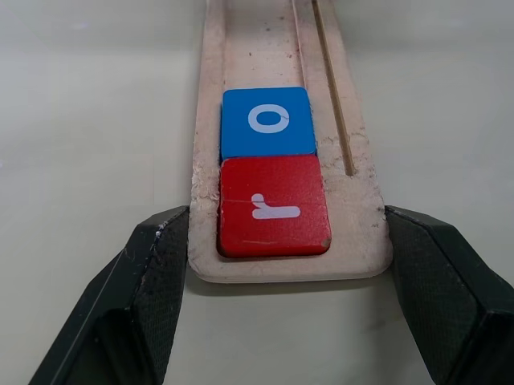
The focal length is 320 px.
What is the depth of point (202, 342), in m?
0.082
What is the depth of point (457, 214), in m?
0.097
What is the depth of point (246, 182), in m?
0.095
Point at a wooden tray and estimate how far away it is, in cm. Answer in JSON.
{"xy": [263, 43], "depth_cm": 13.4}
